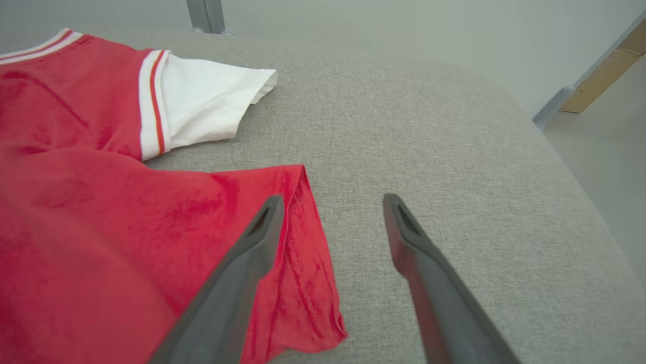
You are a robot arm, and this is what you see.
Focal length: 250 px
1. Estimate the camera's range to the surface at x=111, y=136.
17.2 centimetres
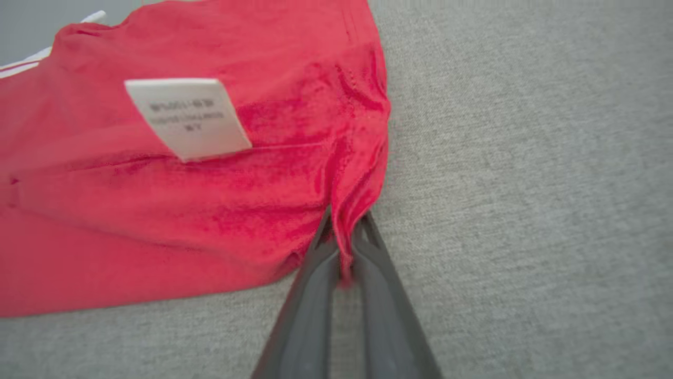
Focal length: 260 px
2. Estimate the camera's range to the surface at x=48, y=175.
12.2 centimetres
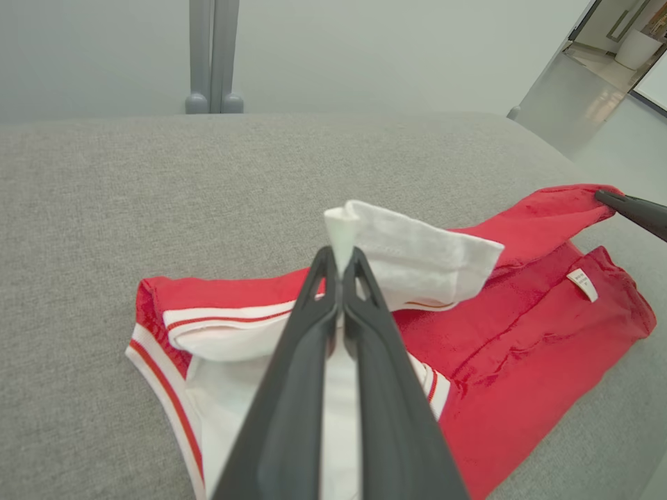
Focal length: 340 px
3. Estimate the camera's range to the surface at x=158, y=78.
55.4 centimetres
